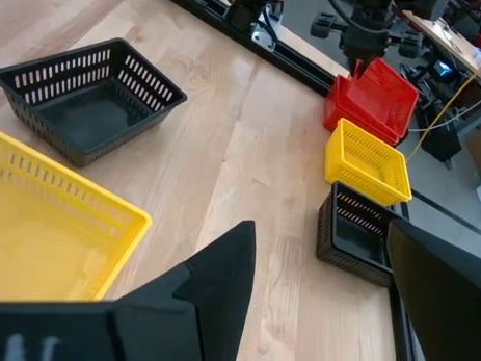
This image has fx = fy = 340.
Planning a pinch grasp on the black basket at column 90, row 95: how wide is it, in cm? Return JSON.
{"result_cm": 14.8}
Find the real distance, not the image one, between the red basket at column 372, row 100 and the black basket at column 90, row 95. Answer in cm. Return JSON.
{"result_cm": 53.2}
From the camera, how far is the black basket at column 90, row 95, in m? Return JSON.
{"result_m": 0.398}
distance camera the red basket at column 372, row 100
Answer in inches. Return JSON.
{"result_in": 28.5}
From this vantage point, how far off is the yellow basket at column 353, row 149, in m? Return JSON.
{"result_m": 0.626}
